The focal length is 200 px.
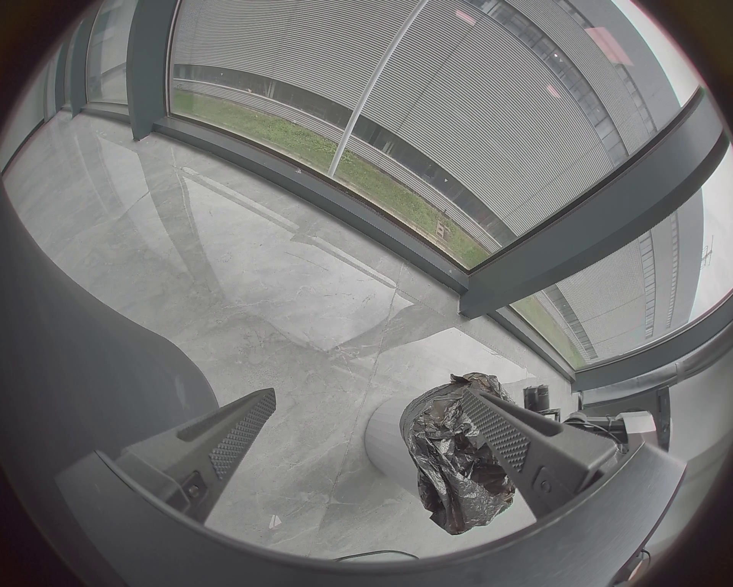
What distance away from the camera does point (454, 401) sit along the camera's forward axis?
0.232m

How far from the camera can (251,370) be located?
1.103 feet

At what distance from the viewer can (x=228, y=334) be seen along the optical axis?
0.340 metres

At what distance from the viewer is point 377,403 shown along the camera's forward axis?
1.376 feet

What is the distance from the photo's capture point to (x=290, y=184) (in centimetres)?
52.5

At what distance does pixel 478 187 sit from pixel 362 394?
0.611 metres

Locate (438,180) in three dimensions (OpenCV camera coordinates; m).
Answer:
(0.198, -0.320, 0.485)

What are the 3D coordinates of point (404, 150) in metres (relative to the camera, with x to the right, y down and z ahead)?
(0.099, -0.381, 0.446)

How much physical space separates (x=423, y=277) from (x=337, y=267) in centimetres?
30.0

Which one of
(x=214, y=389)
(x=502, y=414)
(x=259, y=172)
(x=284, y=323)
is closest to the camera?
(x=502, y=414)

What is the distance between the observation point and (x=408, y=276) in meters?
0.618

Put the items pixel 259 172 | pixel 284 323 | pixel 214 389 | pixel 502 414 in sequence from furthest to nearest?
pixel 259 172 > pixel 284 323 > pixel 214 389 > pixel 502 414

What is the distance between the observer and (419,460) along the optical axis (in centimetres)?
19.4

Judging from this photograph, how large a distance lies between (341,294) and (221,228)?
1.147ft

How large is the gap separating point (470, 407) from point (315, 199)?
614 mm

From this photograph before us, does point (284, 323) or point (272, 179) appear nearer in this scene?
point (284, 323)

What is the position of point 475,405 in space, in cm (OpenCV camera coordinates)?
(5.4, 5.5, 8.4)

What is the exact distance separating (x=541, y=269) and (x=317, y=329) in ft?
1.962

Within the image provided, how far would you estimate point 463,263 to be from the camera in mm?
687

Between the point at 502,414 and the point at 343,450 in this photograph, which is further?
the point at 343,450

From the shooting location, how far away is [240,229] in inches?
17.00

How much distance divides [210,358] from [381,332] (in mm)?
390

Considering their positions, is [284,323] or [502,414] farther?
[284,323]
